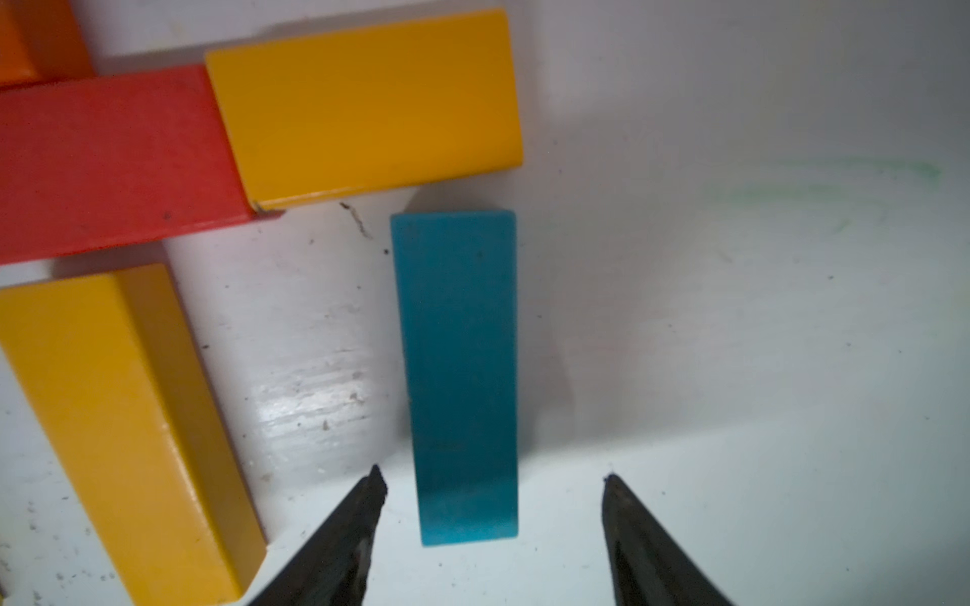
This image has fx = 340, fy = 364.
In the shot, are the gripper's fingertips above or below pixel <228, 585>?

above

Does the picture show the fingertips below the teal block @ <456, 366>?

yes

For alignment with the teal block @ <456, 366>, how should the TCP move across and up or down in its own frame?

left 0.008 metres, up 0.035 metres

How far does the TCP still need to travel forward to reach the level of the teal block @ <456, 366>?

about 0.008 metres

